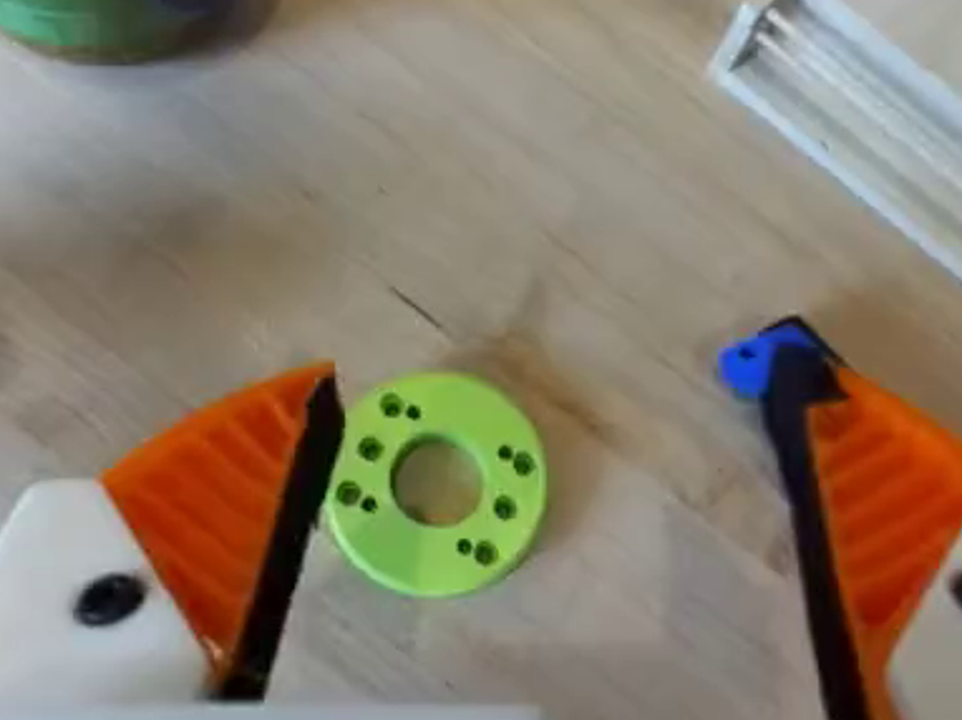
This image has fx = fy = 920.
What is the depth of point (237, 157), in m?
0.43
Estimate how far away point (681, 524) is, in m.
0.40
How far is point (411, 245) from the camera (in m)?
0.43
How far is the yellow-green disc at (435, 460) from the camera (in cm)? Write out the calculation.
Actual size ≈ 9.0 cm
Edges: (435, 373), (435, 595)
Apparent size = 595 − 373 = 222 px
Depth = focal length × actual size ÷ apparent size = 920 × 9.0 ÷ 222 = 37.3 cm
